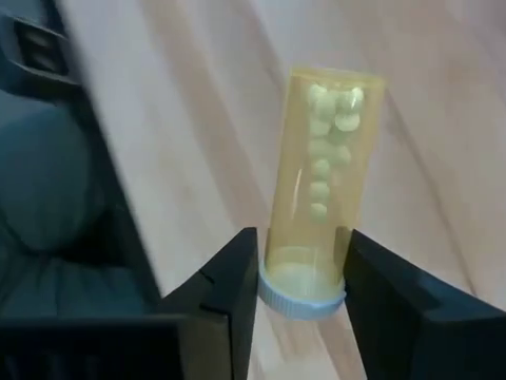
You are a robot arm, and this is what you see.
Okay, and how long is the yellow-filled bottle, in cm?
6.4 centimetres
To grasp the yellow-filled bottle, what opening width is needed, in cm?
2.2 centimetres
